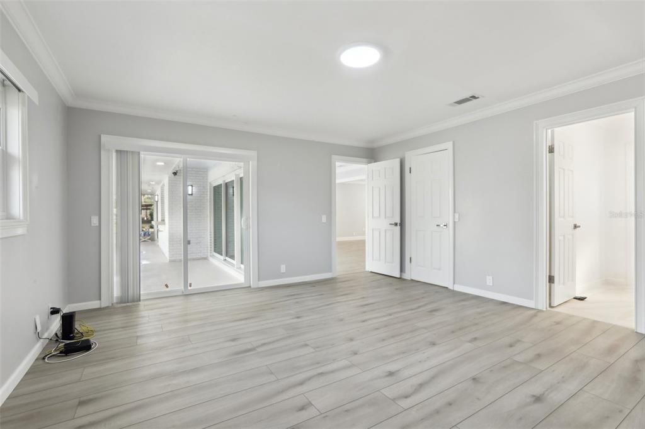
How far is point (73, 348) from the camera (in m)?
2.584
